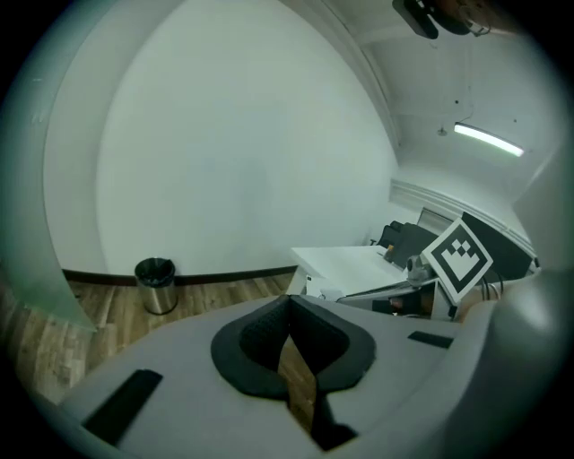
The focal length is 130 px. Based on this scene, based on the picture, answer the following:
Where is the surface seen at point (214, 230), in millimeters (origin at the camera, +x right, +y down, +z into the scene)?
(-517, 14, 884)

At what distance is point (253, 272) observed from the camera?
1.26 meters

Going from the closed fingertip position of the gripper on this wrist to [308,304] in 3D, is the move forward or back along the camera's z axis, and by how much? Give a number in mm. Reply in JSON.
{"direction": "back", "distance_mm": 22}

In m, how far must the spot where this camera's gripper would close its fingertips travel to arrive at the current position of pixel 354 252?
0.58

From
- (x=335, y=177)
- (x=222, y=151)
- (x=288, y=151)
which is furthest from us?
(x=335, y=177)

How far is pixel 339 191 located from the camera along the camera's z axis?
1.55m

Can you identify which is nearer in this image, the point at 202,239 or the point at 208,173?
the point at 208,173

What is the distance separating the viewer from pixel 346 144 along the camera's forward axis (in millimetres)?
1316

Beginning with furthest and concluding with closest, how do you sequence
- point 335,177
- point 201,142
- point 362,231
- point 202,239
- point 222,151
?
point 362,231, point 335,177, point 202,239, point 222,151, point 201,142

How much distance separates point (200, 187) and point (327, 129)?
1.20 m

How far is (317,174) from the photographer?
1.23 m

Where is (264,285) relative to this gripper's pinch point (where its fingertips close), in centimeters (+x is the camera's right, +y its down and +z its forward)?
(-24.4, 50.5, 114.8)

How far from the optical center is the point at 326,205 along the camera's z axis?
1.51m

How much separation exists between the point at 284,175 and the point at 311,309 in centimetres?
107.4

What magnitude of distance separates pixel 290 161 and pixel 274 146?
0.583ft

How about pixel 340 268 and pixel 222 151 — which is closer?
pixel 340 268

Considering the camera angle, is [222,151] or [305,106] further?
[305,106]

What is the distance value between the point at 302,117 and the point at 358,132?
921 millimetres

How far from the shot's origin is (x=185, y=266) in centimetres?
83.3

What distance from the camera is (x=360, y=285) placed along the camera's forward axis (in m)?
0.33

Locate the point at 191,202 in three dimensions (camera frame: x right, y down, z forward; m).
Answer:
(-0.595, -0.164, 0.721)

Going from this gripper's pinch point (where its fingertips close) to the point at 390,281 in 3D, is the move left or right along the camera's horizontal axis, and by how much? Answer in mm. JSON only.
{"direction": "right", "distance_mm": 369}

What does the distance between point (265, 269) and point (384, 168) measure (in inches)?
108.33

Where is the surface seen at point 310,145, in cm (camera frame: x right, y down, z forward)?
(19.7, -72.6, 106.1)

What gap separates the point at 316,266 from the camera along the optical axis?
13.82 inches

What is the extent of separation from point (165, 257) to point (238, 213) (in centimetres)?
60.3

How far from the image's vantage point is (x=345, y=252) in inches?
21.92
